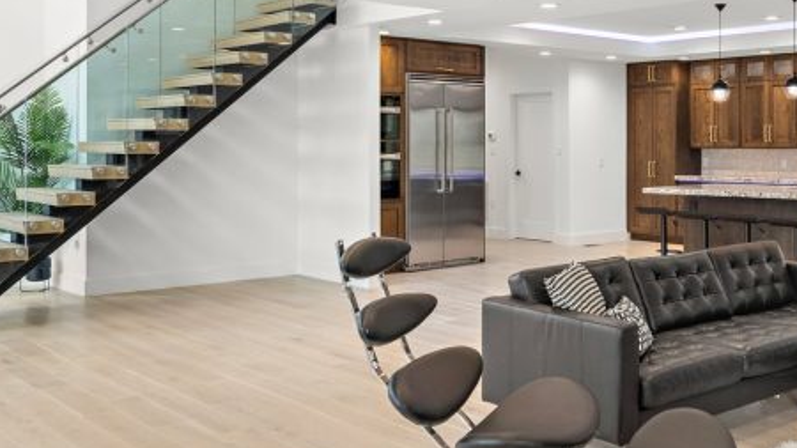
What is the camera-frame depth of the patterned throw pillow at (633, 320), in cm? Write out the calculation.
Opposite edges: (615, 302), (652, 348)
Physical size across the view ~ 28.3 cm
Size in pixels = sqrt((652 - 615)**2 + (348 - 302)**2) = 59 px
Focal length ~ 940 px
Depth = focal length * physical size / size in pixels = 940 * 28.3 / 59 = 450.9 cm
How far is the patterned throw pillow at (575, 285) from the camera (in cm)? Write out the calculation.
Opposite edges: (545, 292), (603, 292)
Physical size across the view ~ 27.8 cm
Size in pixels = 603 - 545 = 58 px
Depth = focal length * physical size / size in pixels = 940 * 27.8 / 58 = 450.6 cm
